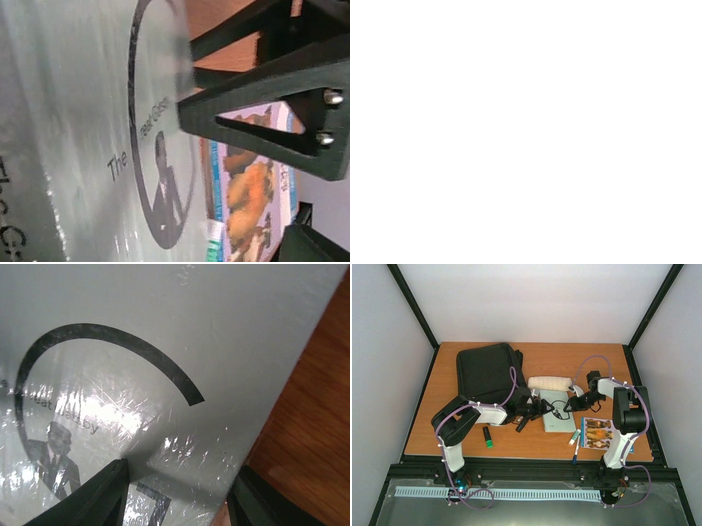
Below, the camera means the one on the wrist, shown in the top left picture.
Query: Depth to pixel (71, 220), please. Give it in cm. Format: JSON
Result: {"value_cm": 7.2}
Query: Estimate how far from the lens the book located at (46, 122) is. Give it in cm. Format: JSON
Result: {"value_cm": 6.5}
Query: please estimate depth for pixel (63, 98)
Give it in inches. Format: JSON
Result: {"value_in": 2.8}
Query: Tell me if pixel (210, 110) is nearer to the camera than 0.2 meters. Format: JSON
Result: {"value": true}
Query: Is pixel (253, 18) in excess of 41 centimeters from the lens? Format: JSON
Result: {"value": false}
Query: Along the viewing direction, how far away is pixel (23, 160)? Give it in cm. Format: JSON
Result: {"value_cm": 6.3}
